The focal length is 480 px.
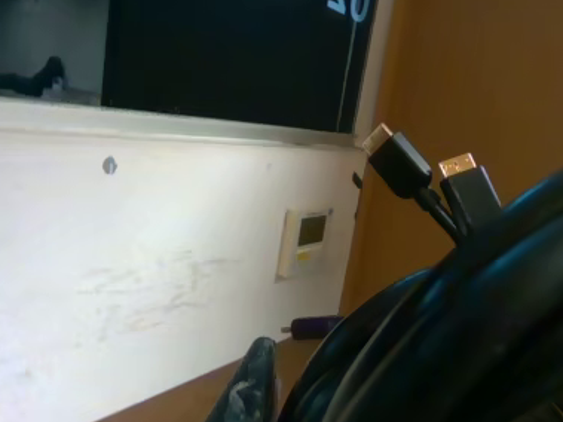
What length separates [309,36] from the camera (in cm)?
83.3

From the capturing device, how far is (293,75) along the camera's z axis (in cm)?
82.9

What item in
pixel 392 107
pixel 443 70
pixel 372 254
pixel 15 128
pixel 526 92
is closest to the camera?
pixel 15 128

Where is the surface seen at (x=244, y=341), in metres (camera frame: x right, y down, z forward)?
(-0.062, 0.221, 0.837)

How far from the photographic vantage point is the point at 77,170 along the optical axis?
0.532 metres

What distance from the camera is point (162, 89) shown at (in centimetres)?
64.0

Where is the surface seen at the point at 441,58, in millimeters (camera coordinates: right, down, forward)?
(299, -283, 870)

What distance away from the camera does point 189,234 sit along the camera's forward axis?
0.678 metres

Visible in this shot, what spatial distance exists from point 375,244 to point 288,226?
0.853 ft

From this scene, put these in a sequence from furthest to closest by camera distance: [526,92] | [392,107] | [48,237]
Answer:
1. [392,107]
2. [526,92]
3. [48,237]

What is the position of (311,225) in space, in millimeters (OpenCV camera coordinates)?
(56, 25, 881)

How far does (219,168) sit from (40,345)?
30.6cm

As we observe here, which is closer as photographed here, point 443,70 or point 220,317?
point 220,317

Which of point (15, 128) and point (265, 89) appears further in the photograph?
point (265, 89)

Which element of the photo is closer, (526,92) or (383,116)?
(526,92)

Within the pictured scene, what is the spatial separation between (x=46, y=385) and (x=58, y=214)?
0.665ft

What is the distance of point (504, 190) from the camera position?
0.815 m

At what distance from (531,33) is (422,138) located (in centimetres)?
25.9

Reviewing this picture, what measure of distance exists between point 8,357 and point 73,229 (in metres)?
0.148

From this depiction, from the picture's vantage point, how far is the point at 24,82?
51.0 centimetres

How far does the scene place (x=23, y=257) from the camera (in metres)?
0.513

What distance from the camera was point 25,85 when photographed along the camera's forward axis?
20.14 inches

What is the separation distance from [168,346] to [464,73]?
2.212 ft
